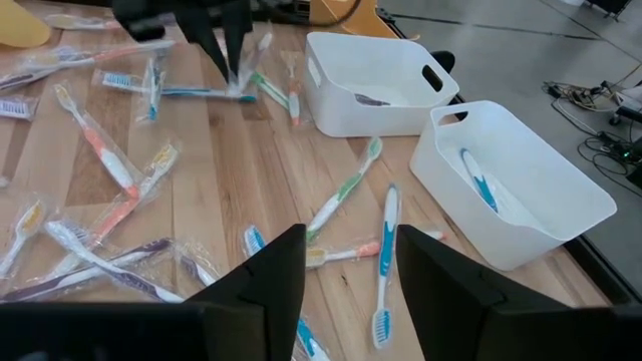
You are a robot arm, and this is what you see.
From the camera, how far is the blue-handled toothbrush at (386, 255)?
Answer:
31.9 cm
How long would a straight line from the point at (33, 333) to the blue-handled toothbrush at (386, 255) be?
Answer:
30.4 cm
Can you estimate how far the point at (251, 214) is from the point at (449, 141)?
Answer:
30.3 cm
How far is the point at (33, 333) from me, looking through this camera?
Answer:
3.6 cm
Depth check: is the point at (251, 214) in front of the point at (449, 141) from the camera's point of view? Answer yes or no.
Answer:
yes
